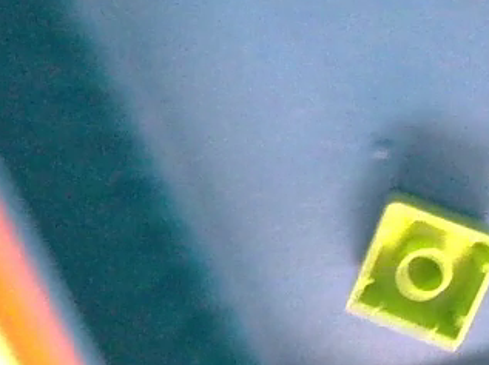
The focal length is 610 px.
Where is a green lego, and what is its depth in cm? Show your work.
Position in the image: (431, 264)
Edge pixels: (404, 330), (451, 212)
Apparent size = sqrt((451 - 404)^2 + (330 - 212)^2) = 127 px
Physical size: about 3.4 cm
Distance = focal length * physical size / apparent size = 610 * 3.4 / 127 = 16.3 cm
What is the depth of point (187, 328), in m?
0.193
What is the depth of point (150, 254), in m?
0.189
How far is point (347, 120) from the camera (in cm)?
17.9
